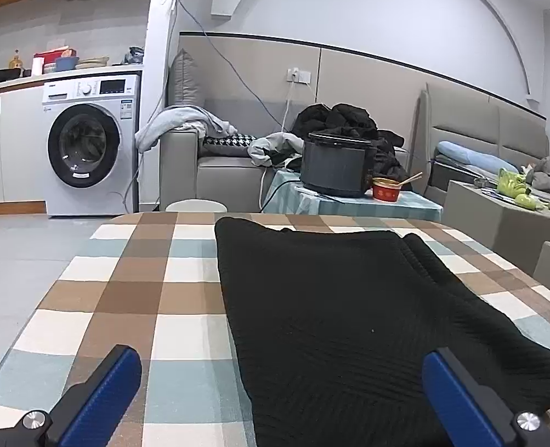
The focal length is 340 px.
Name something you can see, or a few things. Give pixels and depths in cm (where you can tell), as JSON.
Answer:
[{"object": "checked tablecloth", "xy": [192, 344], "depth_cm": 28.0}, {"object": "black knitted garment", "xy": [345, 344]}]

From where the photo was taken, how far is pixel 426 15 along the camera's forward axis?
275.5cm

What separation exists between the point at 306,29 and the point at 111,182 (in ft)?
6.686

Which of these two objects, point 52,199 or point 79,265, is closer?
point 79,265

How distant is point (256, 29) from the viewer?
2.547 metres

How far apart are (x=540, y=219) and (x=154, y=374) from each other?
3.813 feet

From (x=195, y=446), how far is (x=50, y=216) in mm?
2437

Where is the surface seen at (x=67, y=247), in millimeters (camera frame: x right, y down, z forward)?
(-1181, 110, 1671)

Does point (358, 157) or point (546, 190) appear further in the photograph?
point (546, 190)

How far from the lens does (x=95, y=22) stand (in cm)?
222.0

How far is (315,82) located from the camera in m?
2.772

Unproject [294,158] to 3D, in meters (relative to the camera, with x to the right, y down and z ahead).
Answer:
(0.108, -0.369, 1.909)

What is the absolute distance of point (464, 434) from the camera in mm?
71

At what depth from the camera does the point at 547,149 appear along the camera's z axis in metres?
3.346

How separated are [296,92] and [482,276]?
2.581 m

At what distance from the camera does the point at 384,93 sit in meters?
2.923

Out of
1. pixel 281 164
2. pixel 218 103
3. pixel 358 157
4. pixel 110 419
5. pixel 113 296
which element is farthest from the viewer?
pixel 218 103

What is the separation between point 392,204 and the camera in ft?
4.432
